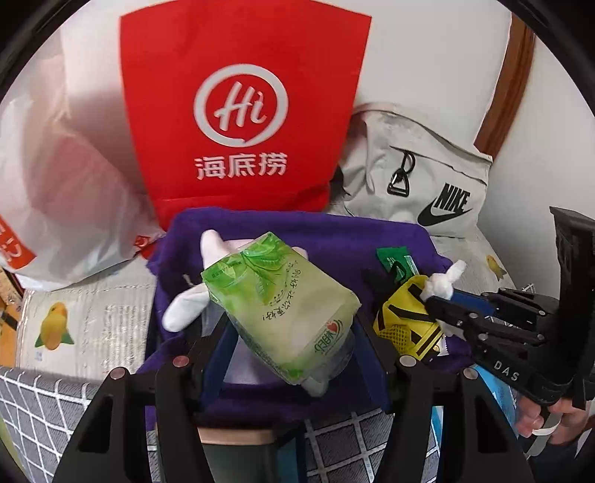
the point at column 398, row 388 distance from lens ... 6.5 cm
the point at column 347, row 195 depth estimate ... 33.0 cm
the point at column 102, row 311 range from camera ... 18.5 cm
camera-to-point at column 475, row 302 distance ... 15.0 cm
